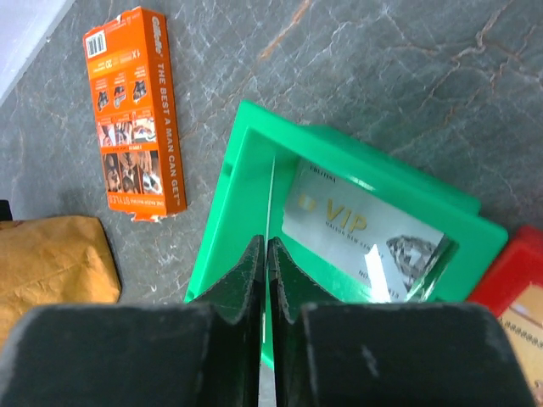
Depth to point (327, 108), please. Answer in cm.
Roughly 21 cm.
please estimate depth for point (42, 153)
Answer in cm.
49 cm from the camera.
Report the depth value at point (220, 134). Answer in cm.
That's 27 cm.
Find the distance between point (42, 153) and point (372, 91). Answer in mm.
My estimate is 492 mm.
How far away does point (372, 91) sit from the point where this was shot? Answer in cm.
Looks like 20 cm.
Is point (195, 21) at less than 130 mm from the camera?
no
